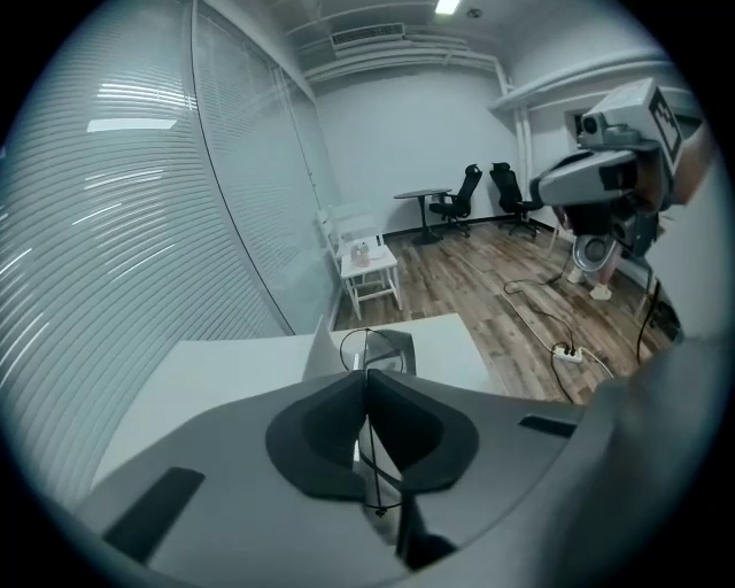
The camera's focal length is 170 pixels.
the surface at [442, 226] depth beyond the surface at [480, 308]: 5.4 feet
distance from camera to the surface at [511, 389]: 2.1 feet
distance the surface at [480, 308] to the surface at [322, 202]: 5.6 feet
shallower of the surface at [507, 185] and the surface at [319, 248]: the surface at [319, 248]
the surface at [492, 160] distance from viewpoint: 6.9 feet
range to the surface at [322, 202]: 5.3 feet
